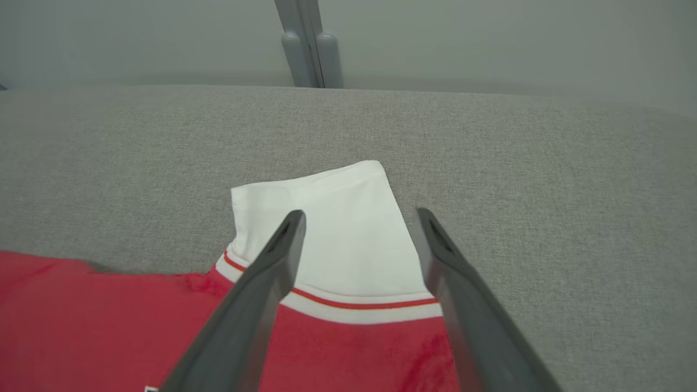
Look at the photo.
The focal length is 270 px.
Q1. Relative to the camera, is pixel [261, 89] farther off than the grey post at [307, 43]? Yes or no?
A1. No

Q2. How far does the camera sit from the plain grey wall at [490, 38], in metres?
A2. 0.454 m, roughly.

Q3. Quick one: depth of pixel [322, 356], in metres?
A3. 0.166 m from the camera.

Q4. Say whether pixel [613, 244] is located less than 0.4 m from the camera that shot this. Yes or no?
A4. Yes

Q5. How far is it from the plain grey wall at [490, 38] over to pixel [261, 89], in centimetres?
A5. It's about 40.8 cm.

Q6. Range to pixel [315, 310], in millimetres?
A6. Roughly 185 mm from the viewpoint.

